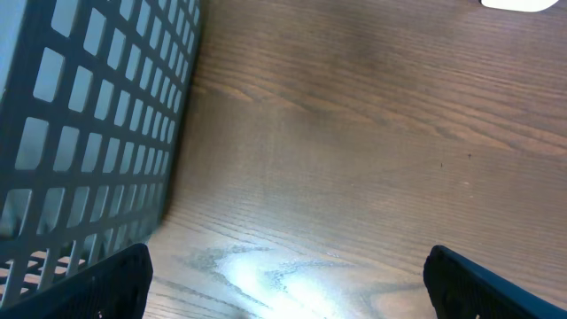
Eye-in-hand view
Camera distance of the surface at x=120, y=214? (in centimetres) 24.4 cm
Tell which is farther away: the surface at x=388, y=270 or the surface at x=119, y=296. the surface at x=388, y=270
Can you estimate how far the surface at x=525, y=137 is from the surface at x=483, y=50? (in centimetres) 12.7 cm
Give the depth of the surface at x=525, y=137 relative to the camera. (in centimetres) 36.6 cm
The surface at x=502, y=260 is how far from the camera? (in centimetres) 35.5 cm
